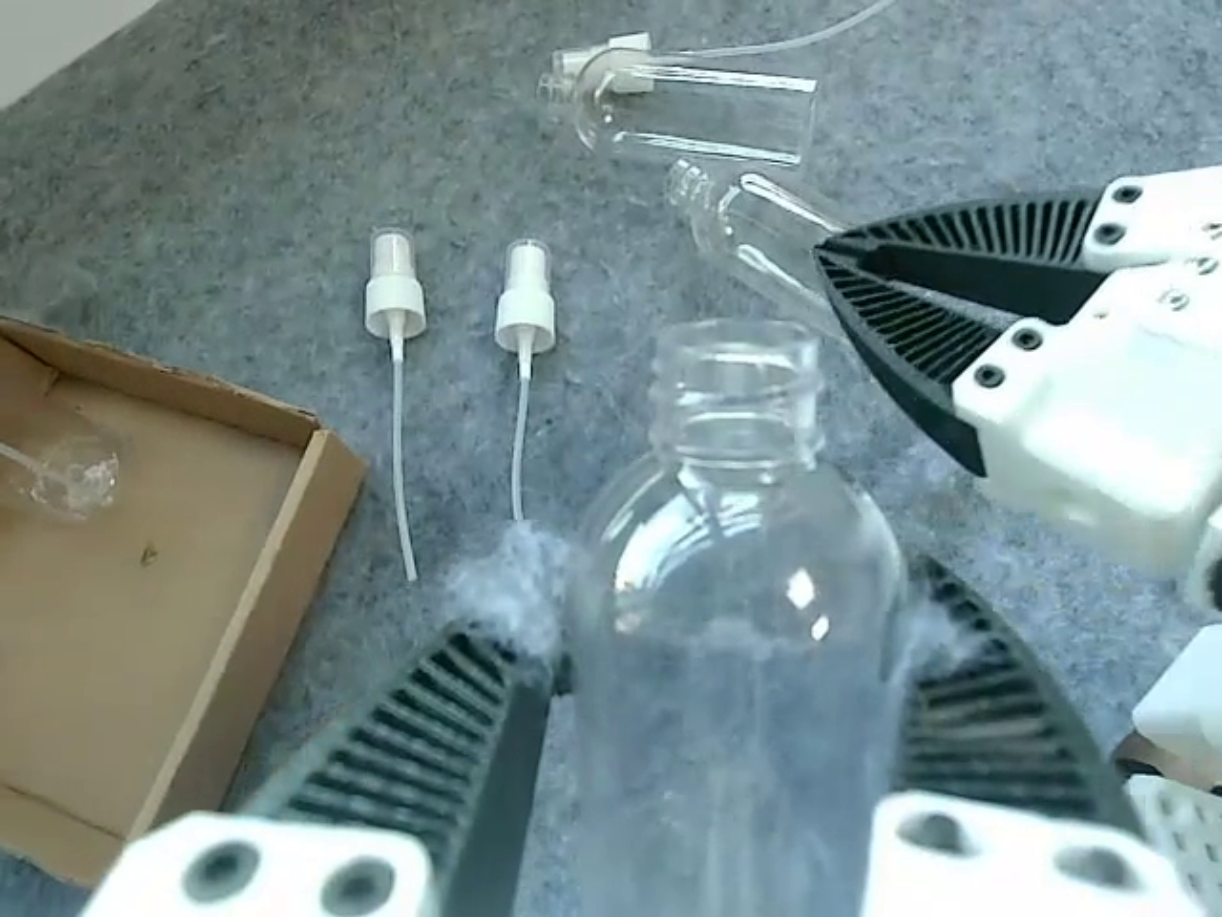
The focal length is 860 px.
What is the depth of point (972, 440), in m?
0.168
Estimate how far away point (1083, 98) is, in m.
0.349
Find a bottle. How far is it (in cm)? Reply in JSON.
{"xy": [757, 230], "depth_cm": 34.5}
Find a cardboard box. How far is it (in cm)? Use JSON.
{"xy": [149, 616], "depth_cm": 31.7}
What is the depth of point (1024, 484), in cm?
16.4
